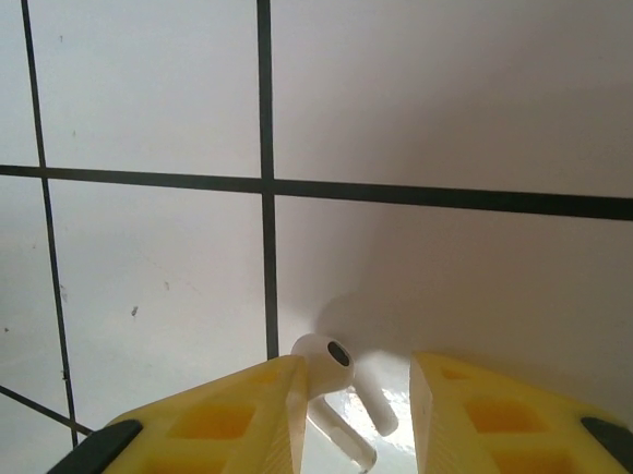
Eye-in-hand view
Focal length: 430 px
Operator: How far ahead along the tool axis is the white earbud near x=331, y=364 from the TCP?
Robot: About 0.006 m
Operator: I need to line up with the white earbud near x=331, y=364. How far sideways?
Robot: Left 0.006 m
